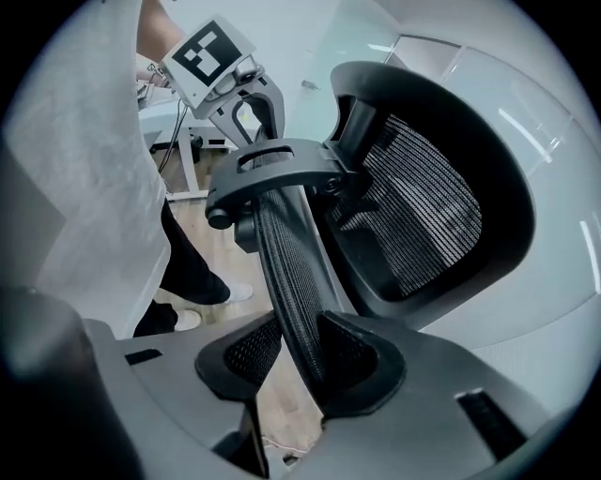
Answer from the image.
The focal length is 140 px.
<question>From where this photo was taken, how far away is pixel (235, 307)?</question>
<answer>Approx. 762mm.</answer>
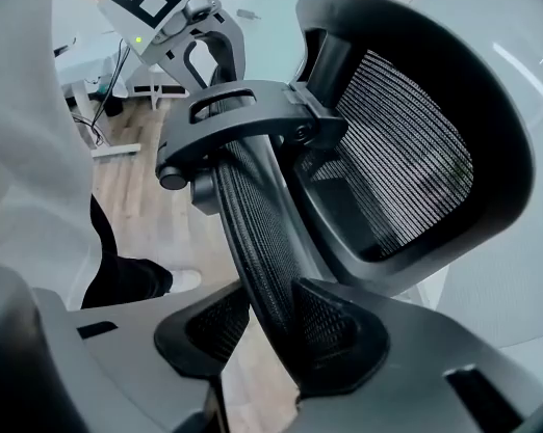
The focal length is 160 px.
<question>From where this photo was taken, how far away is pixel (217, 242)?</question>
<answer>Approx. 907mm.</answer>
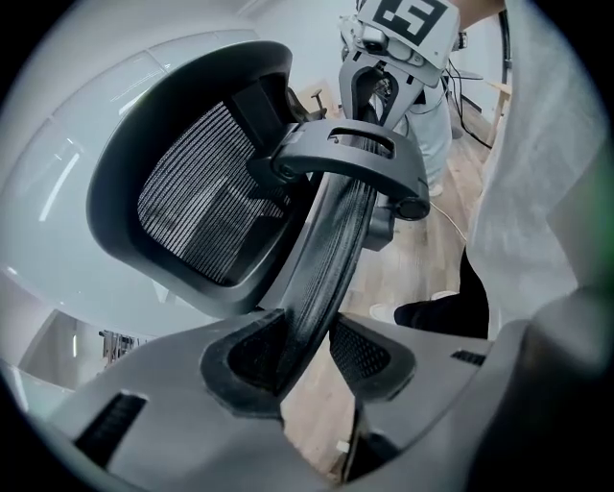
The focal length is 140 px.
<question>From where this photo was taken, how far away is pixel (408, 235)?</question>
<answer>Approx. 849mm.</answer>
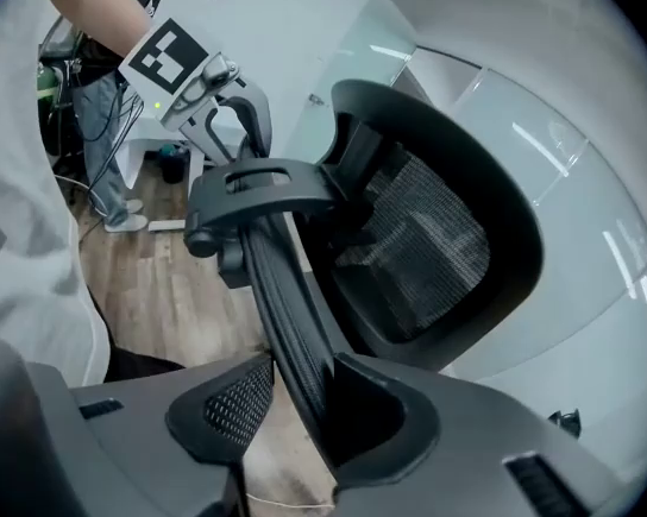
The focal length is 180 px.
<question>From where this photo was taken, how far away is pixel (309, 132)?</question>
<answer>Approx. 1816mm.</answer>
